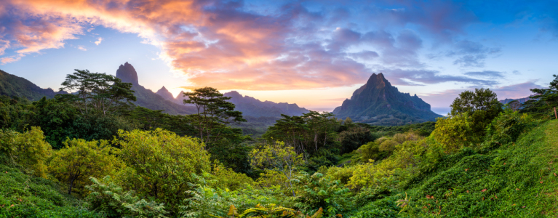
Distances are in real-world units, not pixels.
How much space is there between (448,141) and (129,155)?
1351 centimetres

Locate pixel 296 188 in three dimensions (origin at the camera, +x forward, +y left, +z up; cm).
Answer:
(514, -47, -212)

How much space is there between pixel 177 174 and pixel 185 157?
0.90 m

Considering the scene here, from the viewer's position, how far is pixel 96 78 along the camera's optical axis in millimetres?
25359

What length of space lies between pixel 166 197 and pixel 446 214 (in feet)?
24.2

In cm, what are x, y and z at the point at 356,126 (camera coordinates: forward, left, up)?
(4872, -1945, -431)

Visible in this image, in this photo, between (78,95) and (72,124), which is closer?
(72,124)

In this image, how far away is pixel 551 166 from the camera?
446cm

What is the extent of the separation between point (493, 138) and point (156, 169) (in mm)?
11950

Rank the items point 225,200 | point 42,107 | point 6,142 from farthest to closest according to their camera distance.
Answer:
1. point 42,107
2. point 6,142
3. point 225,200

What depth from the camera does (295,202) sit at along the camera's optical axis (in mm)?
4512

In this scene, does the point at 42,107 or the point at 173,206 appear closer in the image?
the point at 173,206

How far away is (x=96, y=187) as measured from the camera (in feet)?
16.4

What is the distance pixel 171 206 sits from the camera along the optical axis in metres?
5.89

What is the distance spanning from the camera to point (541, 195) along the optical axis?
3852 millimetres

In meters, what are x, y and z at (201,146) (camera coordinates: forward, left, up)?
(8.91, 3.59, -1.73)

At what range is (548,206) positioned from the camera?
11.7 feet

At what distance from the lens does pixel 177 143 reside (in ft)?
23.1

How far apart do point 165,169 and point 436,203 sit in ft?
24.9

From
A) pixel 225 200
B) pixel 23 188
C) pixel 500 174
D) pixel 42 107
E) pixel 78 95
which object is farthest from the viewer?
pixel 78 95

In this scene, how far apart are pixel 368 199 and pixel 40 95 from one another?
11353cm

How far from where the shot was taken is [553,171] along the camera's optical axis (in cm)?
427

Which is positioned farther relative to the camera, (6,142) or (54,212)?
(6,142)
